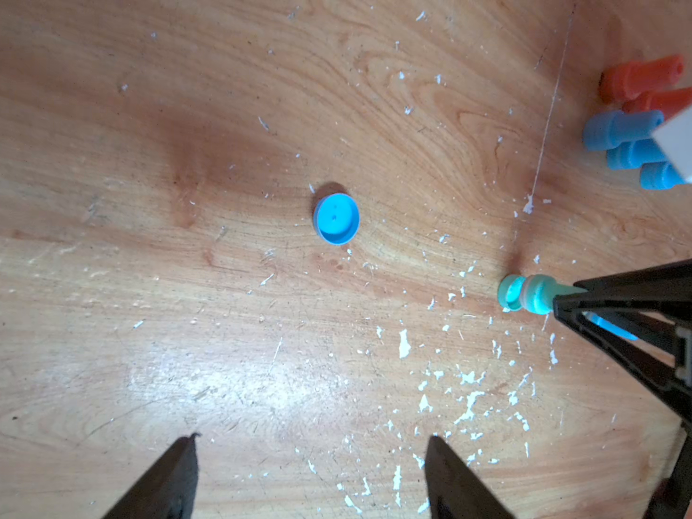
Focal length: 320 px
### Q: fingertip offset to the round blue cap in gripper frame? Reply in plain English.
16 mm to the right, 33 mm up and 112 mm forward, relative to the hand.

